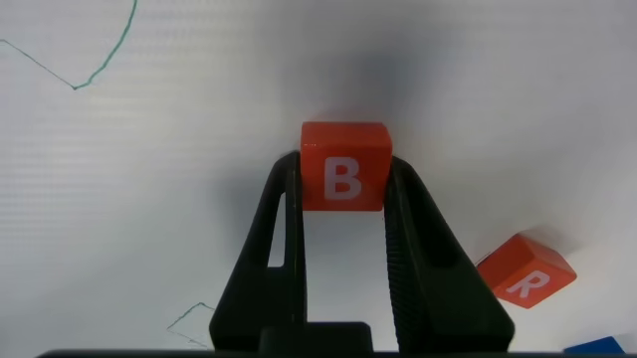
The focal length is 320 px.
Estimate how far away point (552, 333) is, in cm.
20.3
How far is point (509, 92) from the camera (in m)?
0.112
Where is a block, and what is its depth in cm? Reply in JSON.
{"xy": [345, 148], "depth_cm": 10.5}
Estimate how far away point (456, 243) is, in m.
0.085
